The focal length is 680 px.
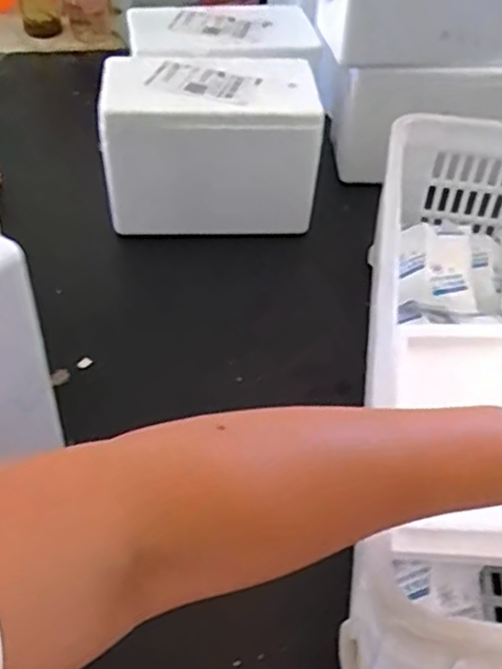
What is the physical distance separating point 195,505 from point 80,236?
2.271ft

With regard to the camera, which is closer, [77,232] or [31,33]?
[77,232]

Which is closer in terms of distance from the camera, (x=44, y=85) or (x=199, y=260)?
(x=199, y=260)

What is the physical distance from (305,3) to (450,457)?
98.8 cm

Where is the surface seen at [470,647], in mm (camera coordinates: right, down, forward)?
(125, 178, 377)

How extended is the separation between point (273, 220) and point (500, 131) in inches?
11.23

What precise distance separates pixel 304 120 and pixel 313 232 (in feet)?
0.524

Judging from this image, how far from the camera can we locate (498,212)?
82.3 cm

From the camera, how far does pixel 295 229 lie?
88.5 cm

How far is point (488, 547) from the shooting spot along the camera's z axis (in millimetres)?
508

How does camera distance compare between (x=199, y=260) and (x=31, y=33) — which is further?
(x=31, y=33)

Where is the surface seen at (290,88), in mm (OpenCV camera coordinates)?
(47, -290, 814)

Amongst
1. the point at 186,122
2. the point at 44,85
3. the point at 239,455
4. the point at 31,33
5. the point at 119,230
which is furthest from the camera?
the point at 31,33

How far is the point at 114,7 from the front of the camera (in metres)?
1.247

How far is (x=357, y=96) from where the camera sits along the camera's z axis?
0.893 meters

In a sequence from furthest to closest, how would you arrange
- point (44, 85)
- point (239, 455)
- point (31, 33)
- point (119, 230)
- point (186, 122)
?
point (31, 33) > point (44, 85) > point (119, 230) > point (186, 122) > point (239, 455)

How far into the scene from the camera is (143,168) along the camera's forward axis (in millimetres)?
797

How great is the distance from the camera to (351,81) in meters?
0.871

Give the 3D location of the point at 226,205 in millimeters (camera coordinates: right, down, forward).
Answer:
(-30, -161, 857)

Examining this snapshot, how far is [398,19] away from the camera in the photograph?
81.6 centimetres

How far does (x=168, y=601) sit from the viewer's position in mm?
253

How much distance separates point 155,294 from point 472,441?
2.160ft

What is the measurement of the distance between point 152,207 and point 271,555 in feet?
2.109
